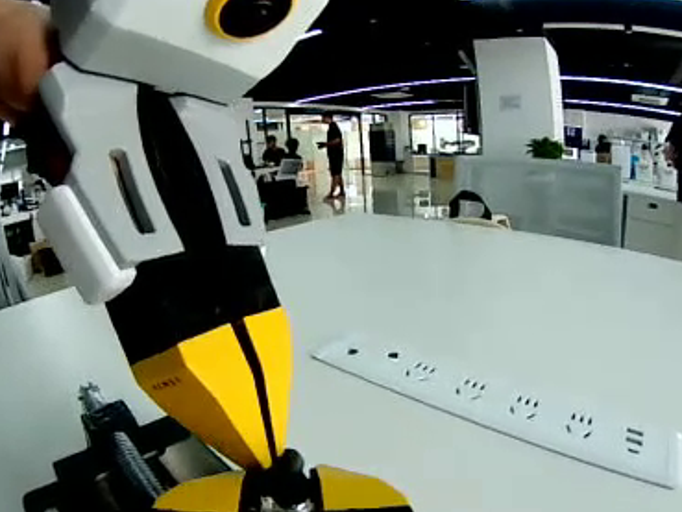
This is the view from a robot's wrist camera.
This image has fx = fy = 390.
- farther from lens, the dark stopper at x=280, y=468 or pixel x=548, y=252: pixel x=548, y=252
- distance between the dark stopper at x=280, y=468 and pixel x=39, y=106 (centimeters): 13.4
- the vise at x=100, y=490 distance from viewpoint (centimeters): 13.4
